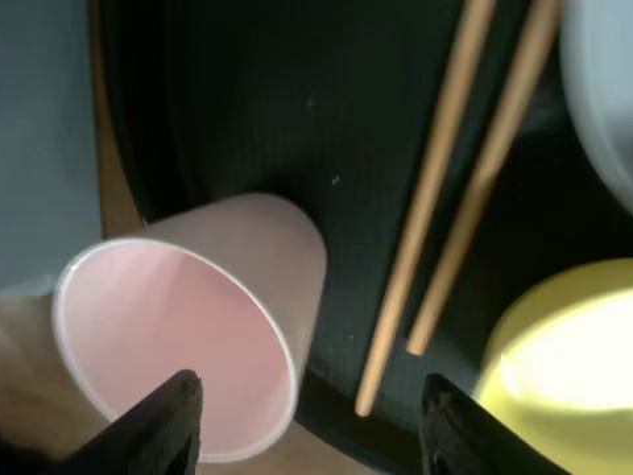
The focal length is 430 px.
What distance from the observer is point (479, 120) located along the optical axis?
0.157 meters

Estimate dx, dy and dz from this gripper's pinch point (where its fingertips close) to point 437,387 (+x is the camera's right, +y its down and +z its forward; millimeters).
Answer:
(26, -5, -10)

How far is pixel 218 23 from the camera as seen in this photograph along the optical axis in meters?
0.168

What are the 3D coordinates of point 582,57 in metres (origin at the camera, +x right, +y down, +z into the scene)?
(0.088, -0.059, 0.142)

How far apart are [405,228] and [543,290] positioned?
0.187 ft

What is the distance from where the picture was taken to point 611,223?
15.8 cm

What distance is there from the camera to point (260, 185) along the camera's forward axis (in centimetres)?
18.9

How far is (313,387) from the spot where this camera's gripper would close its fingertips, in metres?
0.133

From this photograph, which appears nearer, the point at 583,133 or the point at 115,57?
the point at 583,133

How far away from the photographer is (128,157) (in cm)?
18.7

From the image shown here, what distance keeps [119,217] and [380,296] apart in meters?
0.137

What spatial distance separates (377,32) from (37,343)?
272 mm

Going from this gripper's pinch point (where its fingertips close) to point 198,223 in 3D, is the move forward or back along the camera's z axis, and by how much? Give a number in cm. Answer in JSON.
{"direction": "forward", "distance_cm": 3.4}

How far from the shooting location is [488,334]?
188 mm

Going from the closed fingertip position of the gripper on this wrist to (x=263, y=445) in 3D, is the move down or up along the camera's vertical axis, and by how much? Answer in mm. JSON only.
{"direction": "down", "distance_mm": 26}

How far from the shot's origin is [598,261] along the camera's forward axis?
165 millimetres

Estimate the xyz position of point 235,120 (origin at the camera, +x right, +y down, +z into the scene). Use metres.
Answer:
(-0.035, -0.050, 0.181)

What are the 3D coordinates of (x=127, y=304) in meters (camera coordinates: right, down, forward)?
(-0.065, 0.023, 0.146)

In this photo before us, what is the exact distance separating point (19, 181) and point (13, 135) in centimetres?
1.9

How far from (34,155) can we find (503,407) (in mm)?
224

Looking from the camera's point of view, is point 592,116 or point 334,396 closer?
point 592,116

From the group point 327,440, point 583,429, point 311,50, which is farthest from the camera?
point 327,440

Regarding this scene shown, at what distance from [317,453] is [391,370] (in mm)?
76

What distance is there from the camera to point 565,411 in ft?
0.619

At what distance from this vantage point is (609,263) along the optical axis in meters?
0.158

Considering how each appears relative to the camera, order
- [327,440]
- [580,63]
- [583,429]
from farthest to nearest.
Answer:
[327,440] → [583,429] → [580,63]

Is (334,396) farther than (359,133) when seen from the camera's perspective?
Yes
